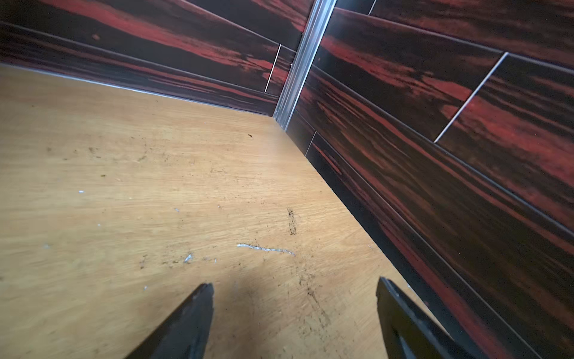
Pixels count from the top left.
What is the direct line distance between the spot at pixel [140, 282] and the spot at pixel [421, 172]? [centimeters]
36 cm.
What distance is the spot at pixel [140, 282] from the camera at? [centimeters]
15 cm.
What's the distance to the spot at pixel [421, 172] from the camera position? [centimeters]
30 cm.
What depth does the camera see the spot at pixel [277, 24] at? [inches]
17 in.
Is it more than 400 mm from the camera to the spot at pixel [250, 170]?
No.
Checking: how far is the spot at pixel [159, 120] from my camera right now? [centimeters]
32 cm.
